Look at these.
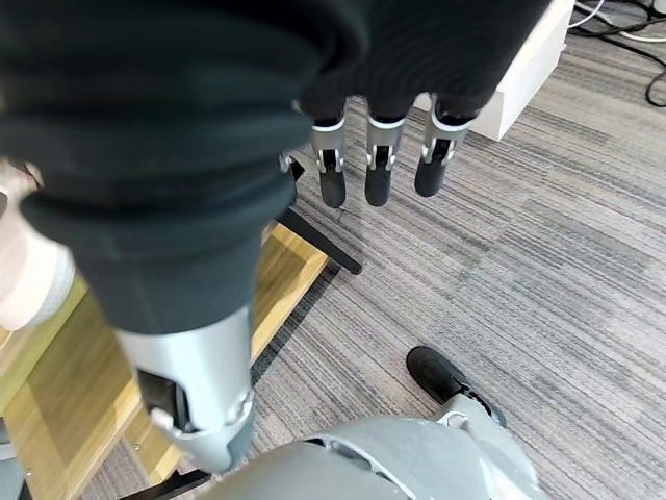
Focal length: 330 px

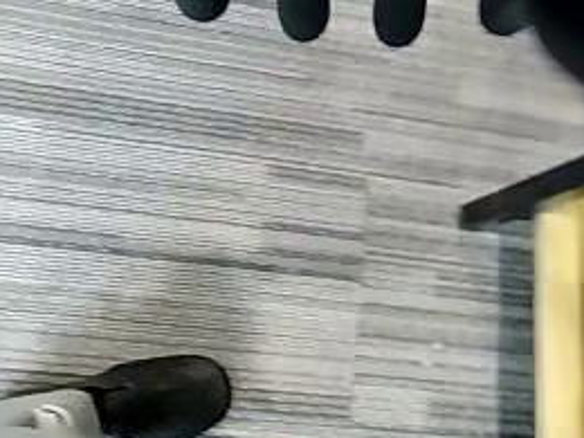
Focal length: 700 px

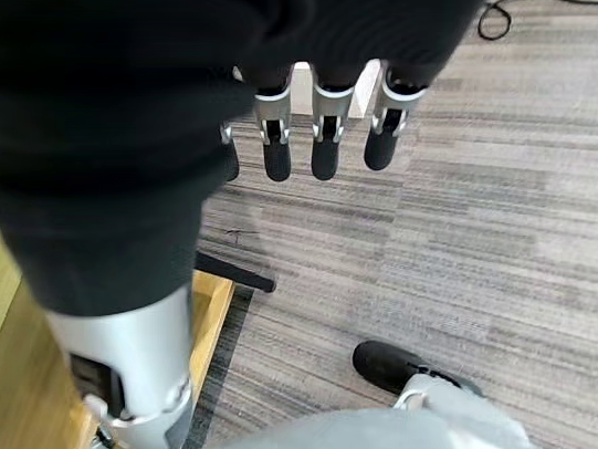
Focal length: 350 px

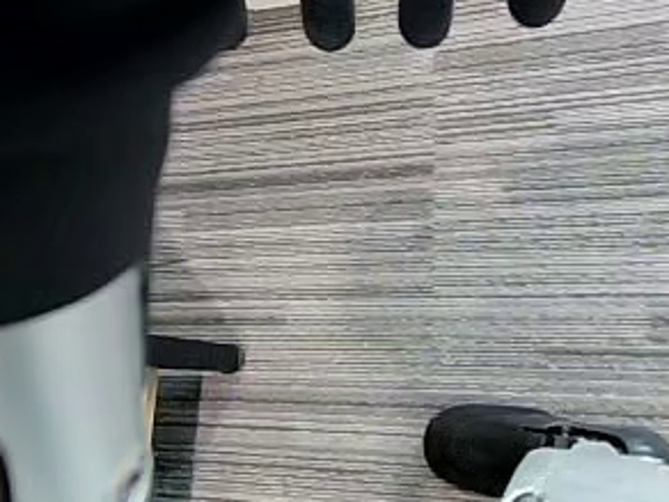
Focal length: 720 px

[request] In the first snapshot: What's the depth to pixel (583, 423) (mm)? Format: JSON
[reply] {"result_mm": 491}
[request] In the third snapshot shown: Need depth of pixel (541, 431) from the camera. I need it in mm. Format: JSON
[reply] {"result_mm": 477}
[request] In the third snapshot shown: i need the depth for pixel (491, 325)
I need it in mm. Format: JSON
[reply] {"result_mm": 533}
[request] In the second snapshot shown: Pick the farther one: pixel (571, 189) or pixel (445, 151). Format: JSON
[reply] {"result": "pixel (445, 151)"}
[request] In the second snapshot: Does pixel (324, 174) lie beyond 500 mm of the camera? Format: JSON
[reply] {"result": true}
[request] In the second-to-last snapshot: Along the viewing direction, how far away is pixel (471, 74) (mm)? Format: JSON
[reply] {"result_mm": 668}
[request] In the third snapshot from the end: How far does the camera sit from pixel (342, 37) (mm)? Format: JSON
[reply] {"result_mm": 660}
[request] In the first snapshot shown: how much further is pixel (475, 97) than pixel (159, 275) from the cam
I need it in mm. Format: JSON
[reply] {"result_mm": 25}
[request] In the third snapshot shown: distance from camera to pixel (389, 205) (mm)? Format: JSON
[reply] {"result_mm": 633}
